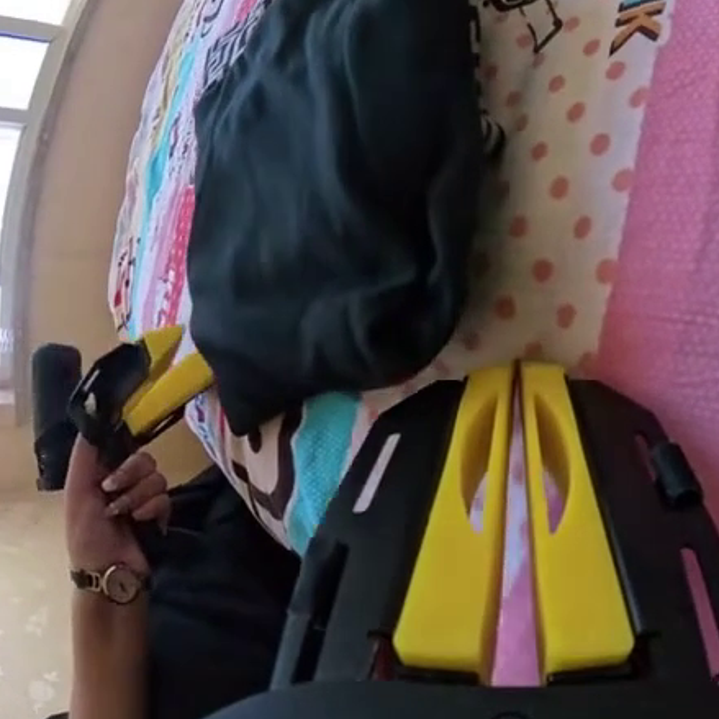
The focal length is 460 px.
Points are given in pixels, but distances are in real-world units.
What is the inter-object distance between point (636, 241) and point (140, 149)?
3.396ft

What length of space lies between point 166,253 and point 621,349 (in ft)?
1.828

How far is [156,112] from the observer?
849mm

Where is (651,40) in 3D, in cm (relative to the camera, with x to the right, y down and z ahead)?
(8.9, -11.3, 11.2)

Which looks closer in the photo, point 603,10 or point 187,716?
point 603,10

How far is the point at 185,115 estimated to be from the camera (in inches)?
25.47

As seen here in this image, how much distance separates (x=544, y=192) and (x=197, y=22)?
2.962ft

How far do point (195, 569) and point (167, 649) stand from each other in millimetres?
94

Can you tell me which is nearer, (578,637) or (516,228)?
(578,637)

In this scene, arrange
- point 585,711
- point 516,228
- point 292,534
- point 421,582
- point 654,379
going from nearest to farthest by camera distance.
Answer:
1. point 585,711
2. point 421,582
3. point 654,379
4. point 516,228
5. point 292,534

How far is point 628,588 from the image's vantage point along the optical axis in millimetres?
56

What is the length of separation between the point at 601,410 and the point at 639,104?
0.104 metres

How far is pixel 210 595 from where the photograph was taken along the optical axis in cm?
39.5

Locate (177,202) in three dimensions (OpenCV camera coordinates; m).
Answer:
(-0.238, -0.194, 0.560)

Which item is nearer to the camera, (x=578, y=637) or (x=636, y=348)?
(x=578, y=637)

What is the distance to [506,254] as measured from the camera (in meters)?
0.156

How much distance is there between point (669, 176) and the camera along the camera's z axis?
10.6cm

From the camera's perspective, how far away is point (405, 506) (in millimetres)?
82

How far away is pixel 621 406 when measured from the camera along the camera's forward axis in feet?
0.302

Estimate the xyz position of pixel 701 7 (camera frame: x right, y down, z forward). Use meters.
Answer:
(0.101, -0.122, 0.095)

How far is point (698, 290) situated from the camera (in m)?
0.097

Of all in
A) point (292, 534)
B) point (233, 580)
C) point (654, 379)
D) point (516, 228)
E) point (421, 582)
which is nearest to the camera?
point (421, 582)
